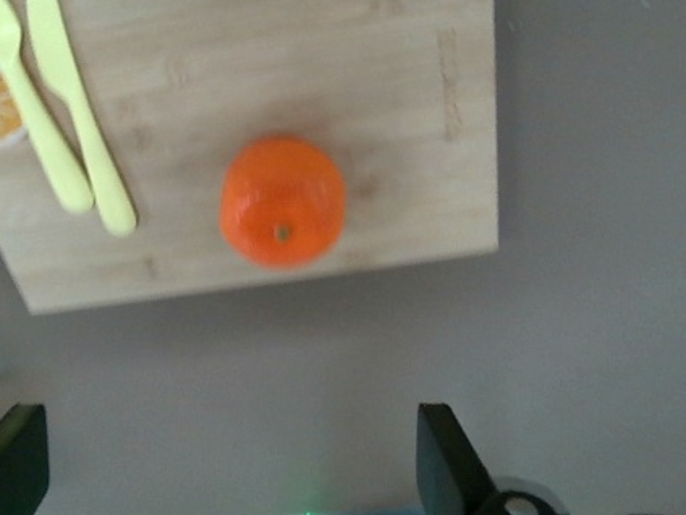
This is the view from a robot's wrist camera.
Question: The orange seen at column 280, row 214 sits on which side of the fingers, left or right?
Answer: right

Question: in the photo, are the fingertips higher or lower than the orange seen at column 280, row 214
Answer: lower

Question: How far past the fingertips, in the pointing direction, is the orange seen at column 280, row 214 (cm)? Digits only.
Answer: 17

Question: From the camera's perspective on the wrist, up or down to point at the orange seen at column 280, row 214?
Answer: up

